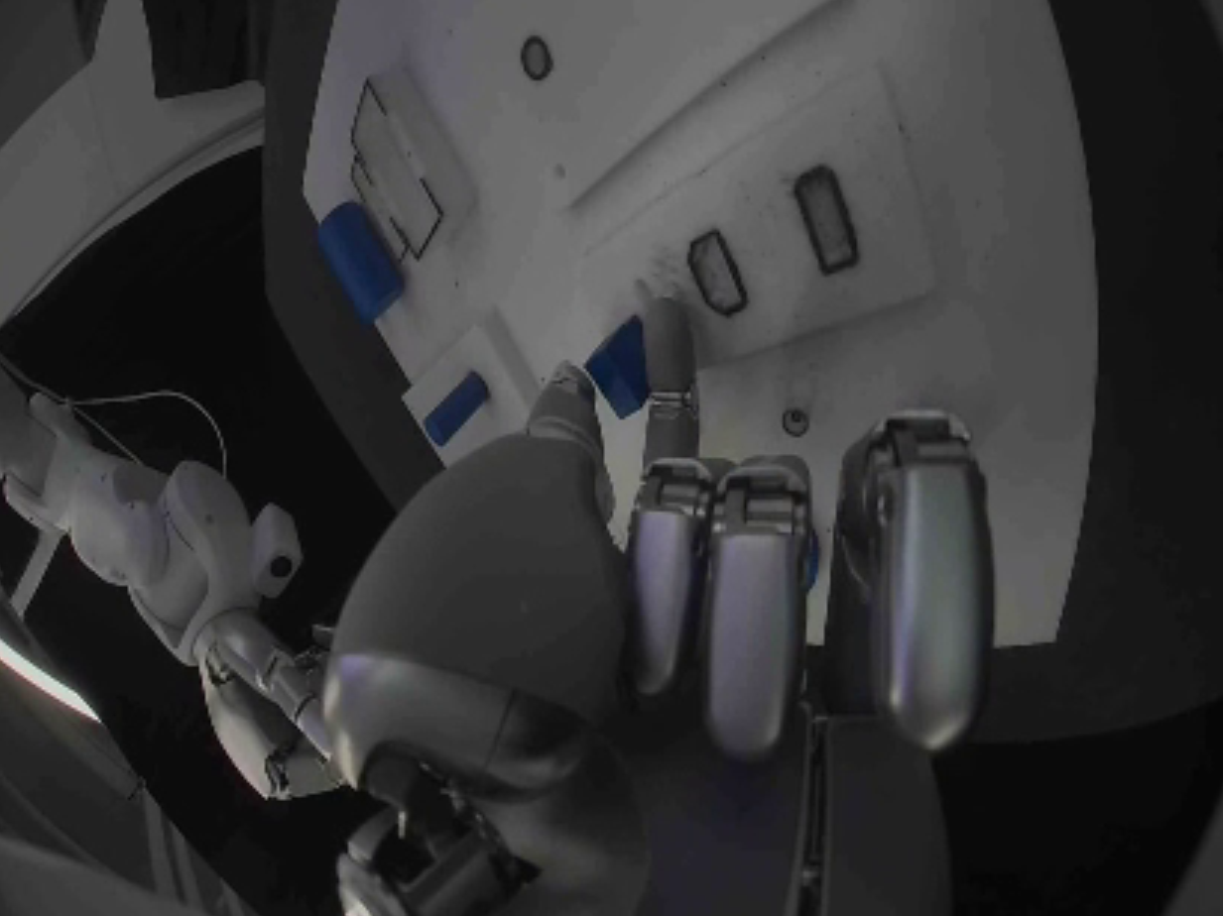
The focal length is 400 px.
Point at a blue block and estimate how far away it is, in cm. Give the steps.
Position in the image: (352, 242)
Edge pixels: (334, 212), (386, 309)
Apparent size = √((386 - 334)² + (309 - 212)²) = 110 px
True size ≈ 6.0 cm
Distance = focal length × true size / apparent size = 400 × 6.0 / 110 = 21.8 cm
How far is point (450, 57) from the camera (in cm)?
13.3
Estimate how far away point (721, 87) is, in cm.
9.6
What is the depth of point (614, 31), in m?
0.095
